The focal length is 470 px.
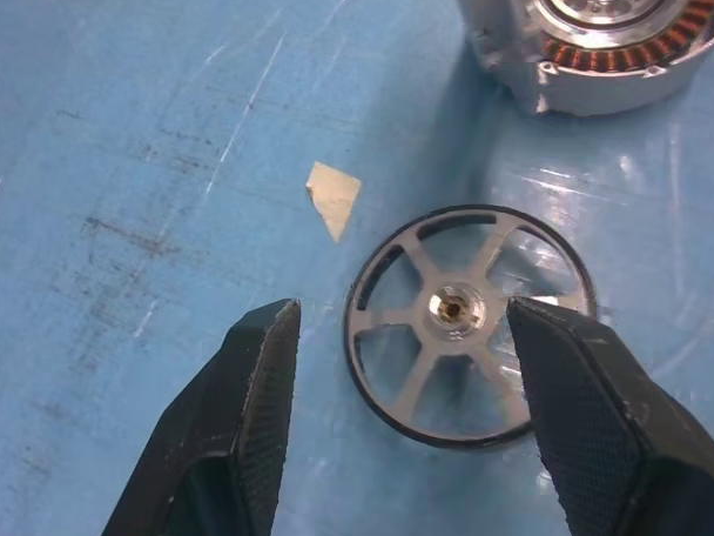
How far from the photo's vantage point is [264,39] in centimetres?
22.9

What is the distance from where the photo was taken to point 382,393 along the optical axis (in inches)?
6.91

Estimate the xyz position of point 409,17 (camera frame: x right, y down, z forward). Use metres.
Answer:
(0.024, -0.118, 0.215)

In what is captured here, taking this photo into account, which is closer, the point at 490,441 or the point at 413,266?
the point at 490,441

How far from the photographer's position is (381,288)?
0.186 m

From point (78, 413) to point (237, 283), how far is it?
0.306 ft

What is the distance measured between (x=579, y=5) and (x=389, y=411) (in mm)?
163

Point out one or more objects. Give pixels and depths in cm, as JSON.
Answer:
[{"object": "small paper scrap", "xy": [331, 198], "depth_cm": 20.1}]

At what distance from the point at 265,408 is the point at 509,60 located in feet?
0.358

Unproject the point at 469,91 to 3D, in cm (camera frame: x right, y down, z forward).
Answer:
(4.9, -7.7, 20.0)

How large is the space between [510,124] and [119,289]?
0.190m

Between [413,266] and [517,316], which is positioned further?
[413,266]

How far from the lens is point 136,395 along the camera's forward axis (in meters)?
0.199

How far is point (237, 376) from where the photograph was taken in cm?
7.1

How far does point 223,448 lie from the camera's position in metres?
0.060

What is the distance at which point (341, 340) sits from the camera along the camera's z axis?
0.184 meters

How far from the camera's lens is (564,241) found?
0.170 metres

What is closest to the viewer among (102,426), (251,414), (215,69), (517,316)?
(251,414)
